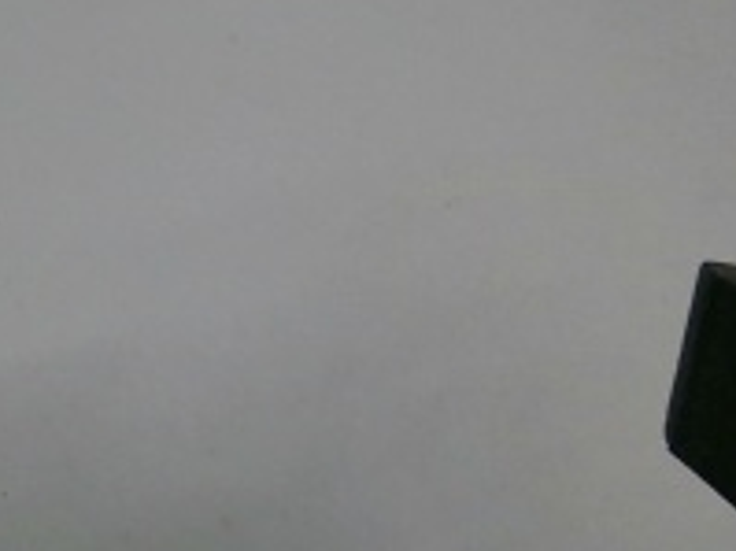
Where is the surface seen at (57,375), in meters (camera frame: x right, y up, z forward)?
(-0.062, -0.020, 0.153)

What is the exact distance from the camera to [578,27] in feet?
0.866

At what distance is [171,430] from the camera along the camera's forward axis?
152mm

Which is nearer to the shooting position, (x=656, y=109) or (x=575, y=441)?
(x=575, y=441)

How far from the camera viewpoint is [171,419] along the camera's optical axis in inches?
6.03

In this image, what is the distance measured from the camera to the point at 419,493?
15.6 centimetres

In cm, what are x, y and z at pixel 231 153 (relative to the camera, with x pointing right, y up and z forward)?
(-3.5, 3.1, 19.9)

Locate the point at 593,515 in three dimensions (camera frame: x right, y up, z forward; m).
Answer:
(0.042, -0.046, 0.162)

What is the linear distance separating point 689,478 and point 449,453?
0.048 m

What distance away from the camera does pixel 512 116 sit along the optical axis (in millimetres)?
230

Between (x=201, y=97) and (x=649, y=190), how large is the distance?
11.9 cm

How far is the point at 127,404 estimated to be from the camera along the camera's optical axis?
153 millimetres

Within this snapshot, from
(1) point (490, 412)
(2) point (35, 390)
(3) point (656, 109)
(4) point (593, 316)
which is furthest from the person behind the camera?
(3) point (656, 109)

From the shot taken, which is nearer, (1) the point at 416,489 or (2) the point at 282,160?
(1) the point at 416,489

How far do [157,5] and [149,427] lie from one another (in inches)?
5.33

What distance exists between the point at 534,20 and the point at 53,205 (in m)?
0.161

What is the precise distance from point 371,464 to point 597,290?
7.3cm

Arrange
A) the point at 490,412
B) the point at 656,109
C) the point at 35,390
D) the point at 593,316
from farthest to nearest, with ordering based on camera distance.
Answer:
the point at 656,109
the point at 593,316
the point at 490,412
the point at 35,390

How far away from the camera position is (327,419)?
16.1 centimetres

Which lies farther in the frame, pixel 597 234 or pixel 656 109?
pixel 656 109

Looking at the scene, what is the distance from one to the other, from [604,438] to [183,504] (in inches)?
3.42

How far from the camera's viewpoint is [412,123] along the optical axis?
0.220m

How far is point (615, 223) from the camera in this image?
0.698 ft
